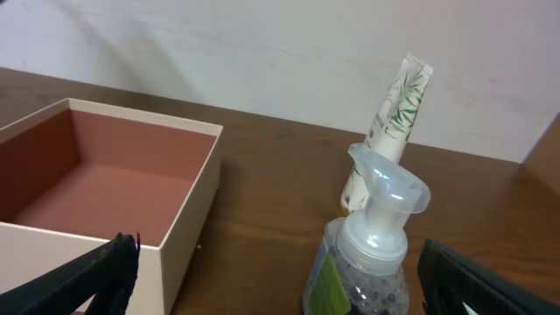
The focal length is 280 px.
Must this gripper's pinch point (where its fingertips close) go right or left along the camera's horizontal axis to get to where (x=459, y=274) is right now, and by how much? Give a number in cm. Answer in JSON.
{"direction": "right", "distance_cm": 4.9}

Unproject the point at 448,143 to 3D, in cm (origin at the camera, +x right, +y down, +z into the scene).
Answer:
(37.9, -2.7, 62.6)

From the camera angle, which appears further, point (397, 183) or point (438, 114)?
point (438, 114)

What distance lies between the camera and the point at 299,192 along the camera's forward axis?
15.85 inches

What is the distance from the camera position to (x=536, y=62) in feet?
1.749

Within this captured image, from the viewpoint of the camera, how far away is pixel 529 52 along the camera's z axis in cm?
52.5

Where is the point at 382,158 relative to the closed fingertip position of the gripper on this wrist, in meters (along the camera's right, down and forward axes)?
(0.062, -0.033, 0.072)

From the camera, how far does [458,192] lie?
47.6 centimetres

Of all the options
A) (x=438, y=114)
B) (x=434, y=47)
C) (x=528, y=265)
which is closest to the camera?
(x=528, y=265)

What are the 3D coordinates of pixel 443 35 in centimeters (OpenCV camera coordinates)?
(30.5, -22.2, 51.8)

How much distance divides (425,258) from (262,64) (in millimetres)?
524

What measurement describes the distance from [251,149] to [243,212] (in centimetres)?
15.4

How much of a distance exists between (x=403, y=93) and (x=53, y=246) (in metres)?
0.293

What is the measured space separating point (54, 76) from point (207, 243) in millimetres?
566

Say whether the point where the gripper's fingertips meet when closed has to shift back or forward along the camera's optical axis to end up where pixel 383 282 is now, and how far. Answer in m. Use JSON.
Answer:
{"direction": "forward", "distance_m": 0.066}

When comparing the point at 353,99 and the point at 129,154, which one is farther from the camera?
the point at 353,99

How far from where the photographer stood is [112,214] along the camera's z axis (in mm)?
311

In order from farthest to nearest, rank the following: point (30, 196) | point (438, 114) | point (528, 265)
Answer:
point (438, 114) > point (528, 265) > point (30, 196)

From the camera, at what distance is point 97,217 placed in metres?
0.305

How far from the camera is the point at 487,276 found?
2.67 inches

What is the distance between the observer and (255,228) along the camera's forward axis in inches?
13.02

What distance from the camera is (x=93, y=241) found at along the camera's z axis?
175 millimetres

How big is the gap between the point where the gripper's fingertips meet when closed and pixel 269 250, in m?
0.222

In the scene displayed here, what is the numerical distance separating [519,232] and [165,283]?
48.2cm

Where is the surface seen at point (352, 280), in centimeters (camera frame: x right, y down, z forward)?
(4.3, 7.2, 16.4)

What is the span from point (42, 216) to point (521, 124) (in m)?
0.831

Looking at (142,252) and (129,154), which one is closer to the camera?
(142,252)
